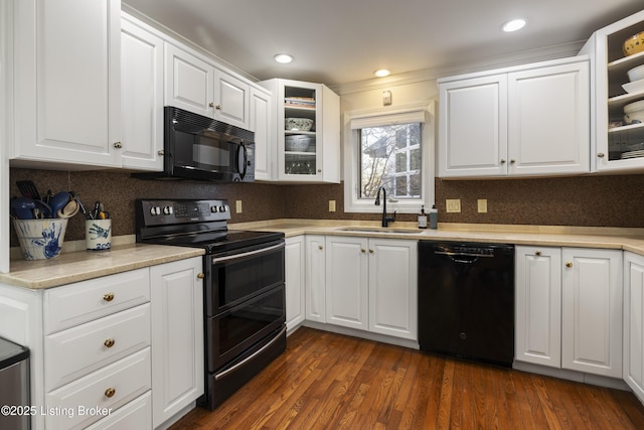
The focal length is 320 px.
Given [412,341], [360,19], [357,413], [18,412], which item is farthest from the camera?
[412,341]

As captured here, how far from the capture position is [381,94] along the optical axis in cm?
320

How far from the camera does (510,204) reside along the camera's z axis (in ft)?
8.83

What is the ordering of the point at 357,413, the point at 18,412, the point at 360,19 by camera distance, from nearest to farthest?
1. the point at 18,412
2. the point at 357,413
3. the point at 360,19

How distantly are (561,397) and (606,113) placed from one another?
179cm

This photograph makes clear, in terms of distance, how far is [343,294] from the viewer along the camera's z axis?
107 inches

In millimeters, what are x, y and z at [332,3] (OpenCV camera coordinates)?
(64, -1282, 1971)

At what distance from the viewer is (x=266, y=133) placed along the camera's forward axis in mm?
2871

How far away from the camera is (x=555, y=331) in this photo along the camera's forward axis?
2070 millimetres

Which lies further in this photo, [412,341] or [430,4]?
[412,341]

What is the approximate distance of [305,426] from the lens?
1.67 metres

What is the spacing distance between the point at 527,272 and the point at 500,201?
0.78 metres

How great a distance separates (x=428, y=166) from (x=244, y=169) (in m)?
1.67

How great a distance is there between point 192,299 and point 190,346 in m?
0.25

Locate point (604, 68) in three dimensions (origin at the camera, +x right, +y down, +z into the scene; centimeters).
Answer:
(182, -94, 210)

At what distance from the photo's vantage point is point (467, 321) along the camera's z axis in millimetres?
2268

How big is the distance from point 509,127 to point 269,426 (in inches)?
98.6

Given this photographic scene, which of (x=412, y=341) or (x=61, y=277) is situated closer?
(x=61, y=277)

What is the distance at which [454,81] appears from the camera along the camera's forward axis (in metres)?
2.56

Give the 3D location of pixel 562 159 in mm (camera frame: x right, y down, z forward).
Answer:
(1686, -387, 2273)

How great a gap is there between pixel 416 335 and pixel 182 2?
272 centimetres

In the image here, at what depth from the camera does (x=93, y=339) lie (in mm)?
1270
